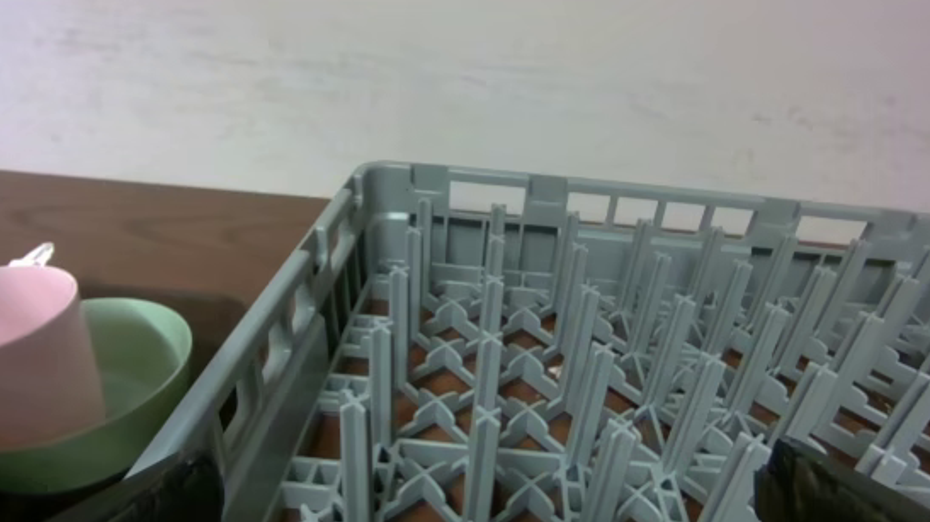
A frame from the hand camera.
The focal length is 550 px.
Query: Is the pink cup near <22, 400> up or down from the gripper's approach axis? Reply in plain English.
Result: It's down in the gripper's frame.
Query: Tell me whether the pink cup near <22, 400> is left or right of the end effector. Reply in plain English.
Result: Left for the pink cup near <22, 400>.
